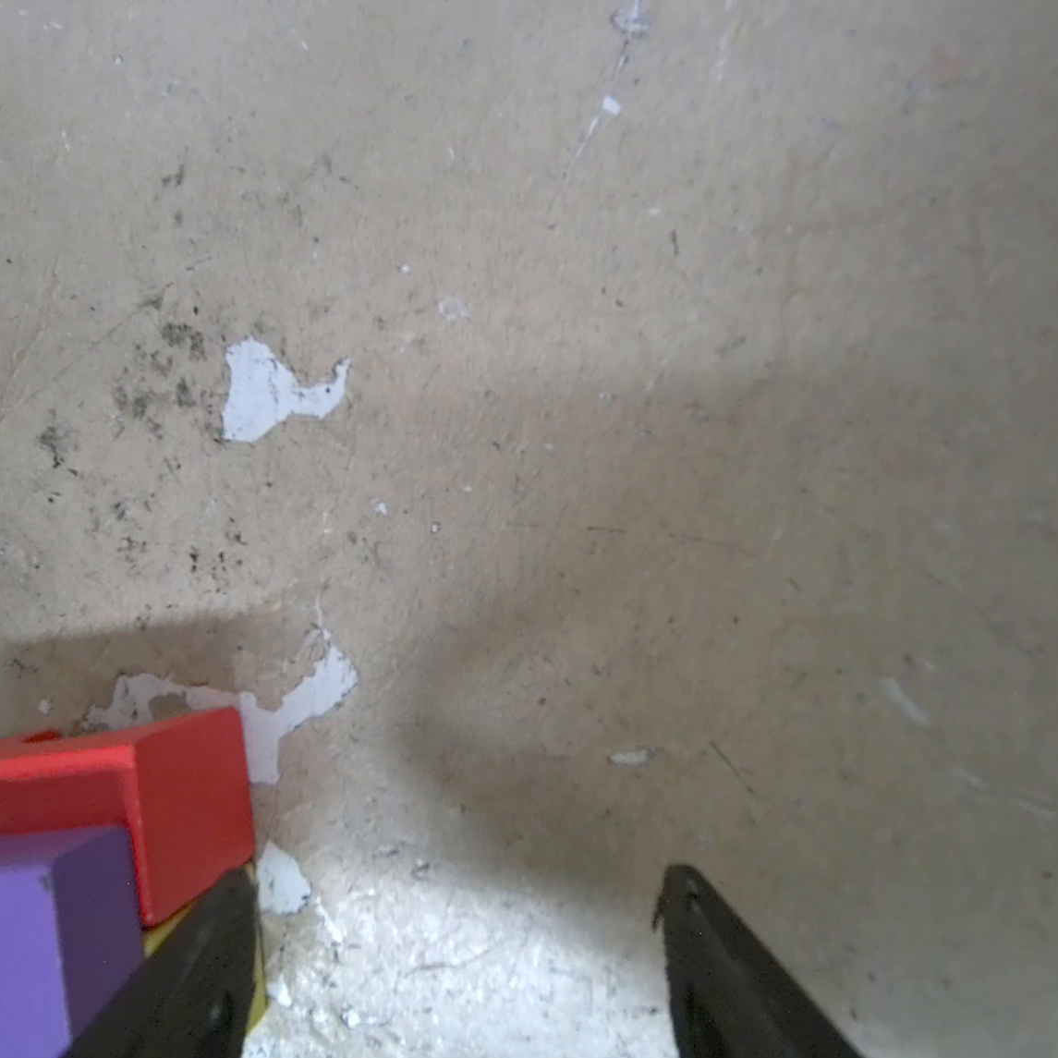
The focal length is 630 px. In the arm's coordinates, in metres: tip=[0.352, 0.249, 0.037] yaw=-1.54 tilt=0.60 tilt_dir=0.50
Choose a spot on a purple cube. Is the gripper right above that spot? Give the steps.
Purple cube: pixel (29, 930)
Going straight down, the gripper lands at: (489, 840)
Error right in the picture ≈ -0.062 m
Error up in the picture ≈ -0.004 m
Picture right, in the arm's axes = (cos(yaw), sin(yaw)) = (cos(-1.54), sin(-1.54)) = (0.031, -1.000)
Picture up, in the arm's axes = (-sin(yaw), cos(yaw)) = (1.000, 0.031)
Move = error right × picture right + error up × picture up = -0.062 × (0.031, -1.000) + (-0.004) × (1.000, 0.031) = (-0.006, 0.062) m
New position = tip + move = (0.352, 0.249) + (-0.006, 0.062) = (0.346, 0.311) m
Length of the move = √((-0.006)² + 0.062²) = 0.062 m
Lined up (within 0.02 m)? 0.062 ≥ 0.02, so no
